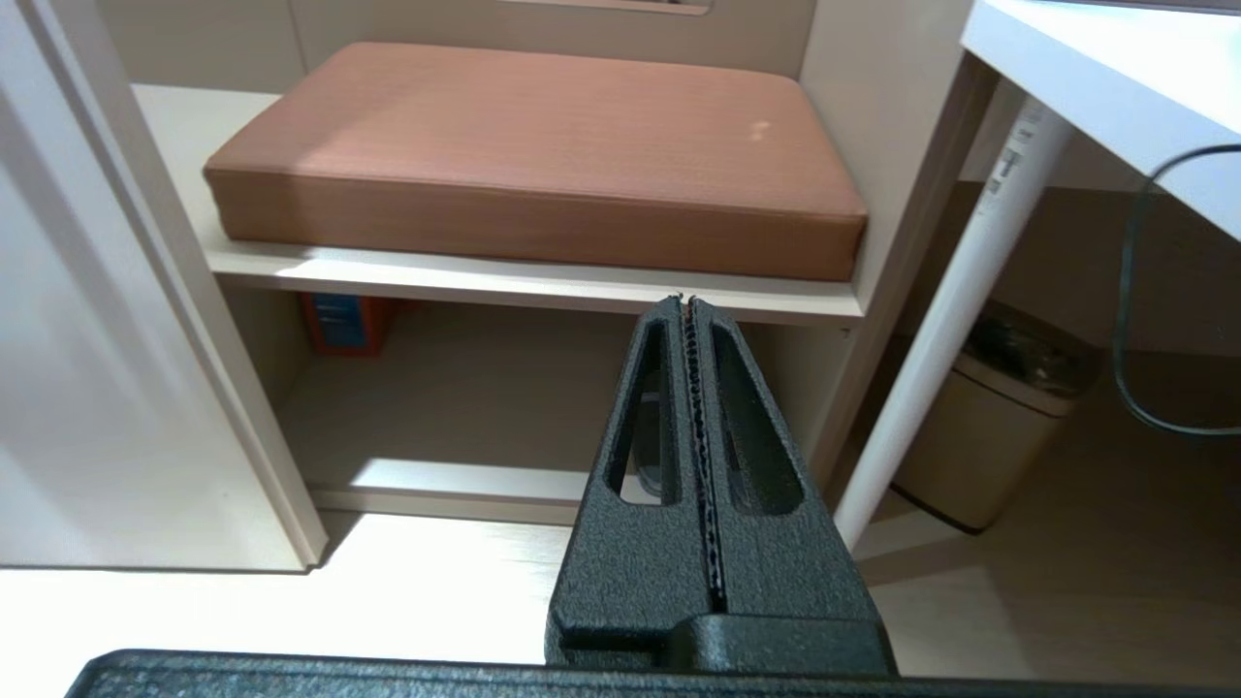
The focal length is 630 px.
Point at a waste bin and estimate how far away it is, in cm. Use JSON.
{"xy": [1023, 374], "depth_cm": 78.0}
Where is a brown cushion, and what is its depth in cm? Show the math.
Location: (437, 148)
Opposite edges: (235, 135), (848, 178)
Size in the image = √((848 - 235)² + (178 - 135)²) = 615 px
Physical size ≈ 66.1 cm
Depth = focal length × physical size / size in the image = 630 × 66.1 / 615 = 67.7 cm
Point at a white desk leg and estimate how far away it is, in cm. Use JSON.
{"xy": [1040, 132], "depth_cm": 44.0}
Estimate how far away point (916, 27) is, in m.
0.557
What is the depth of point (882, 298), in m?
0.627
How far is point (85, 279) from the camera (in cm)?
53.2
